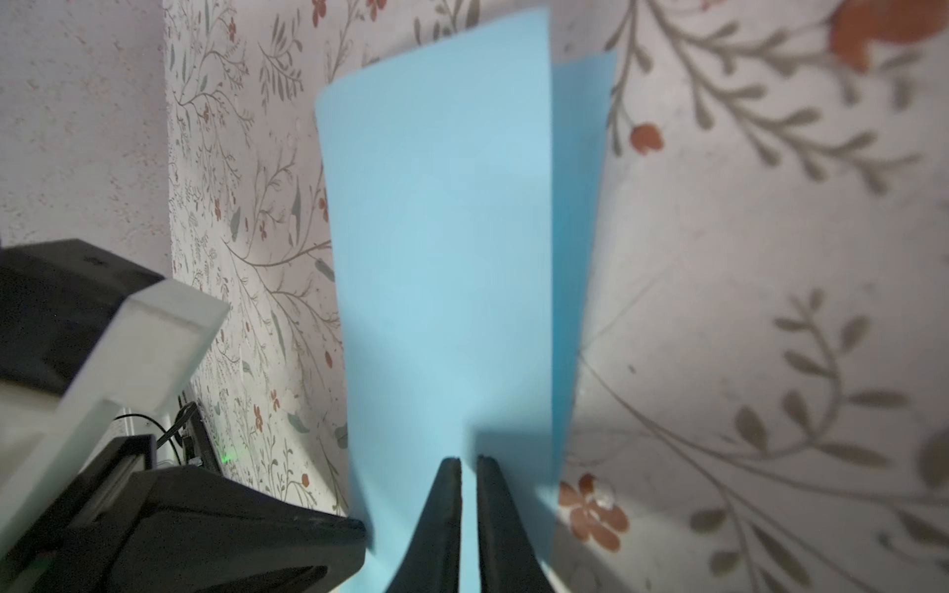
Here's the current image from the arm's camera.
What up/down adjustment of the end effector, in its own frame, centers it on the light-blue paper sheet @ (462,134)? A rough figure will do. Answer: 8 cm up
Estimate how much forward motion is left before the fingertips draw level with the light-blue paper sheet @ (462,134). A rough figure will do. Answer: 4 cm
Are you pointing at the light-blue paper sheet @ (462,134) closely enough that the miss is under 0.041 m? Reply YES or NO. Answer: NO
